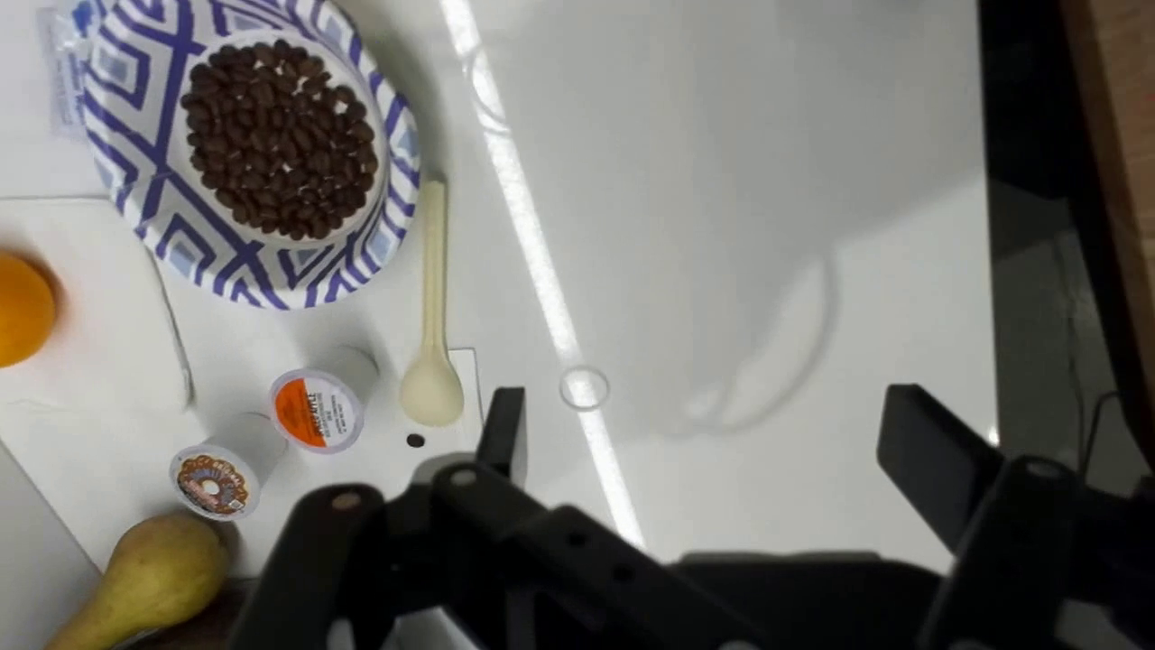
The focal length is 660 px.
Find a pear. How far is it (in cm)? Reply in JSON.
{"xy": [166, 569], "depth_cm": 39.4}
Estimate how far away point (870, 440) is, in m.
0.37
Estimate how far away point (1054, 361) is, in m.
1.10
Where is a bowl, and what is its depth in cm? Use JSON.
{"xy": [166, 202], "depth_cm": 32.8}
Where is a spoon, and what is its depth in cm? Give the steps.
Location: (433, 312)
Edge pixels: (431, 181), (431, 426)
Size in the image = 426 - 181 = 245 px
Actual size: about 14.0 cm
Depth = focal length * actual size / size in the image = 660 * 14.0 / 245 = 37.7 cm
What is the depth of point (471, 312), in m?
0.36
